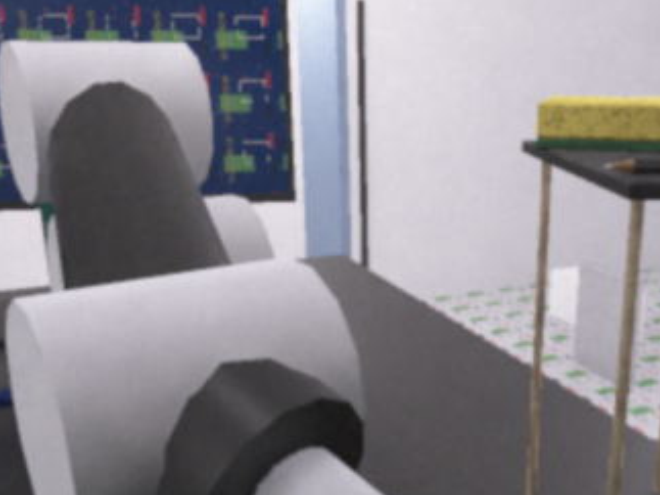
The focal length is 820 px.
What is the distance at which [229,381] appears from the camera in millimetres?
307

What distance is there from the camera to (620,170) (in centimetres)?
36.8

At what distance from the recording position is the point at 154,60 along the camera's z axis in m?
0.587

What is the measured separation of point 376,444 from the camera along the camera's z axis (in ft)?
2.191

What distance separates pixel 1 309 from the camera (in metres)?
1.047
